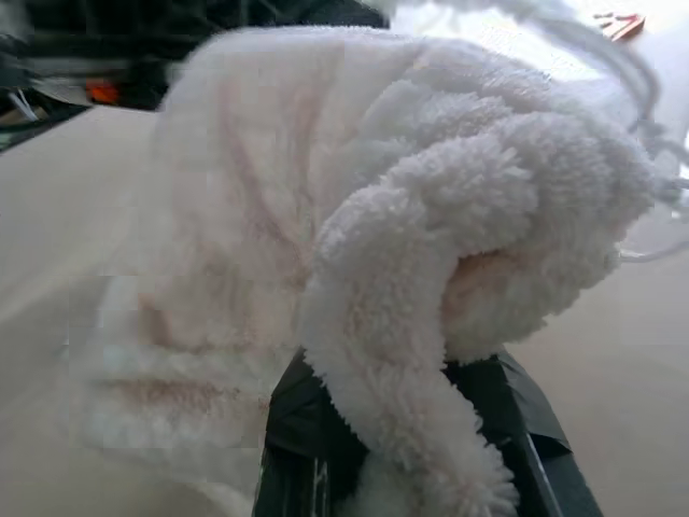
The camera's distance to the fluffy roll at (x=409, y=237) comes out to 55 mm.
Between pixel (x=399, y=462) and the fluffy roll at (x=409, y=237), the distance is 30 mm.
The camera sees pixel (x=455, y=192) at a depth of 55 mm.
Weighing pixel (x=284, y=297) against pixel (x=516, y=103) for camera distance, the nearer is pixel (x=516, y=103).
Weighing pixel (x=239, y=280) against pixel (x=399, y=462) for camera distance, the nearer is pixel (x=399, y=462).
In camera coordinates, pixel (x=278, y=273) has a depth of 98 mm.
